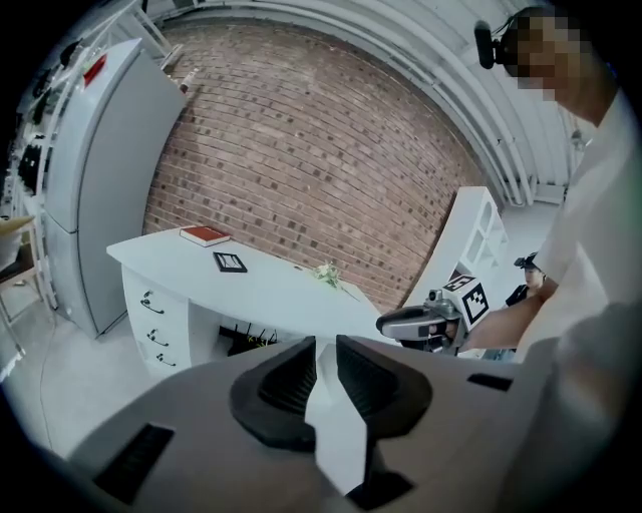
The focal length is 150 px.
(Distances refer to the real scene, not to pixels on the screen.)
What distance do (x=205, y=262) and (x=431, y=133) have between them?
1.763m

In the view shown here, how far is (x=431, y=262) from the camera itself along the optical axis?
3.649 ft

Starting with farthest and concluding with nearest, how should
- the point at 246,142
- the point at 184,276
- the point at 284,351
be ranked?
1. the point at 246,142
2. the point at 184,276
3. the point at 284,351

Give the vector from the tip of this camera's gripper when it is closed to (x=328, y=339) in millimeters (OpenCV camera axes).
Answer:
(10, 207, 342)

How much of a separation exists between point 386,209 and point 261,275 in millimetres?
916

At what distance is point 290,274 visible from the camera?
798 mm

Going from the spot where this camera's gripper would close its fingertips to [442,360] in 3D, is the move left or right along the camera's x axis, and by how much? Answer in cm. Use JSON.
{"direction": "right", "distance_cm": 4.8}

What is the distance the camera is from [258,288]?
1.764ft

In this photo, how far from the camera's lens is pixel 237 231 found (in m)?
0.864

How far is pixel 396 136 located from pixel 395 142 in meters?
0.052

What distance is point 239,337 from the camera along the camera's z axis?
1.001 meters

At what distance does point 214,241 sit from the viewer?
677 mm

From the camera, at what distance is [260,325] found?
0.390 metres

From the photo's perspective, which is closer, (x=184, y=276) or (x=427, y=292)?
(x=184, y=276)

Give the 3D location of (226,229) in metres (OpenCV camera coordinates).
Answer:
(-0.602, -0.176, 0.845)

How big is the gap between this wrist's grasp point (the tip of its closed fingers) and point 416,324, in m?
0.176

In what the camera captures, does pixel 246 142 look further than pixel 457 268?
No

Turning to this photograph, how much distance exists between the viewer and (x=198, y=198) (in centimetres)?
75.2

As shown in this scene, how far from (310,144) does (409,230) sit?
0.946 m

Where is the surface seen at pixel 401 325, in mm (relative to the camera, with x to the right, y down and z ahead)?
(125, 107, 214)

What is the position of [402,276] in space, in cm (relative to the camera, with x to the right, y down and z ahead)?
(68.5, 15.4, 120.8)

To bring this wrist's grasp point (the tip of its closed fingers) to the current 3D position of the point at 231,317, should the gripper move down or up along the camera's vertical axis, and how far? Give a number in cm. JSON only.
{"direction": "down", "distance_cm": 11.0}

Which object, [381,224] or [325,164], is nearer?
[325,164]

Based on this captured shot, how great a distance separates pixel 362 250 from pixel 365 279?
231mm

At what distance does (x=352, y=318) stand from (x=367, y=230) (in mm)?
629

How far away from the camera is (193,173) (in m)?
0.698

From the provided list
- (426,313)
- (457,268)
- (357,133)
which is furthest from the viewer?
(457,268)
